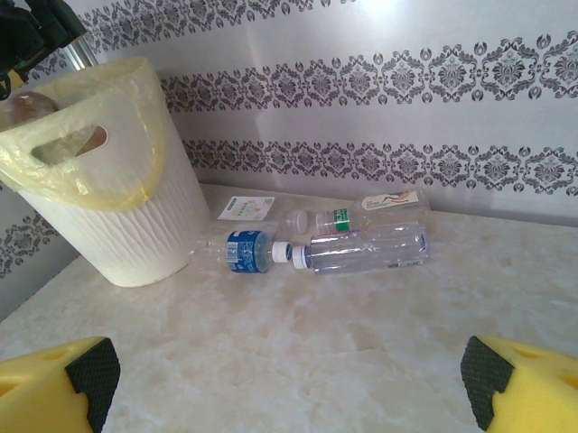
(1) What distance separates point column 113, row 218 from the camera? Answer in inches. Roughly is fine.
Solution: 19 inches
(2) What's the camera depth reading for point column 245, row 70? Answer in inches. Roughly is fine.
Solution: 23 inches
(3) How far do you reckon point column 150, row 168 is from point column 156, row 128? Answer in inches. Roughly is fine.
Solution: 2 inches
